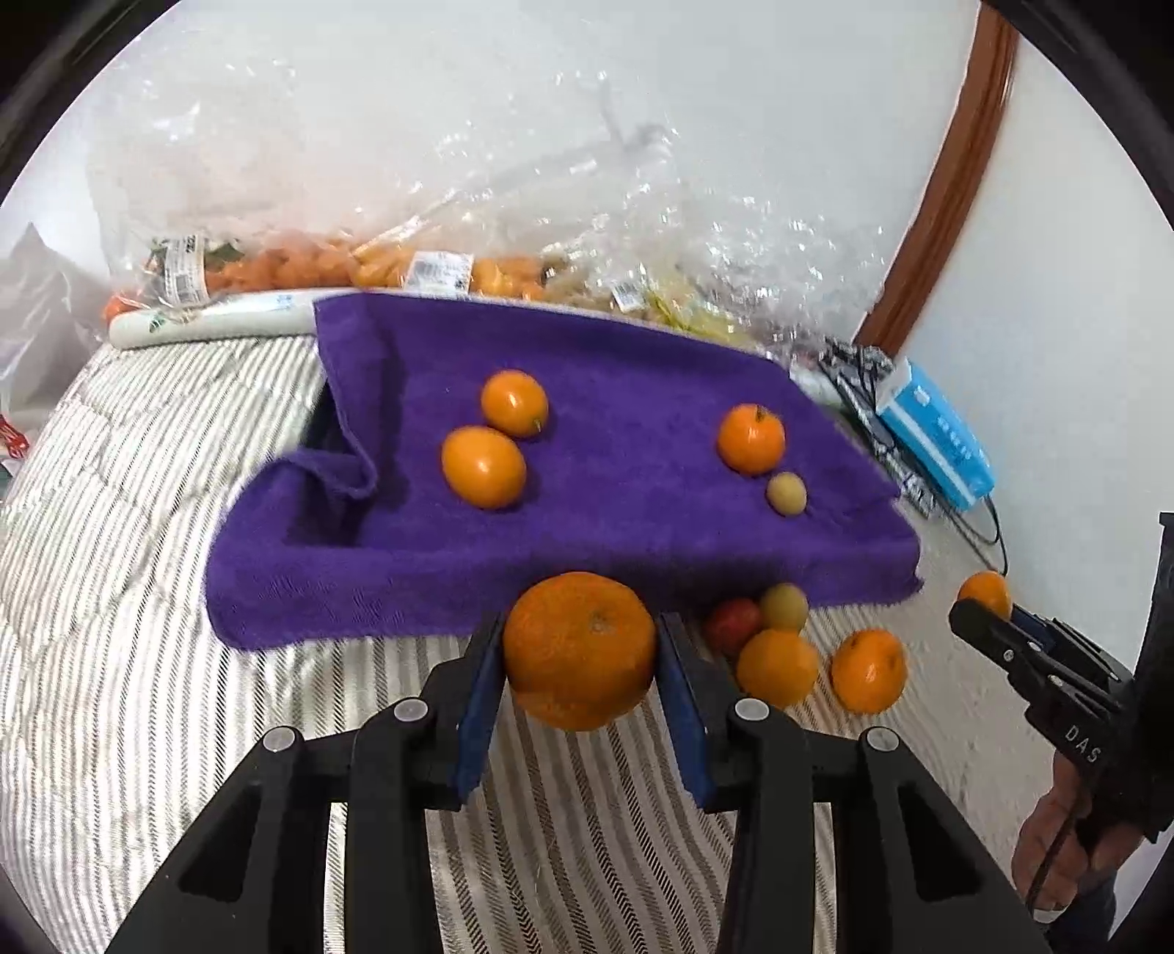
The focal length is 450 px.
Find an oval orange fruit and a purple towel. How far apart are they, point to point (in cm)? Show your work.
Oval orange fruit: pixel (580, 637), depth ≈ 10.0 cm
Purple towel: pixel (405, 382), depth ≈ 24.1 cm
Offset in the image plane ≈ 14.5 cm
Depth offset = 24.1 - 10.0 = 14.1 cm
Total distance = sqrt(offset in the image plane^2 + depth offset^2) = sqrt(14.5^2 + 14.1^2) = 20.2 cm
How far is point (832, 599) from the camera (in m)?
0.218
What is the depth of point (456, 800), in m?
0.064
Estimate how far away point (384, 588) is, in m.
0.132
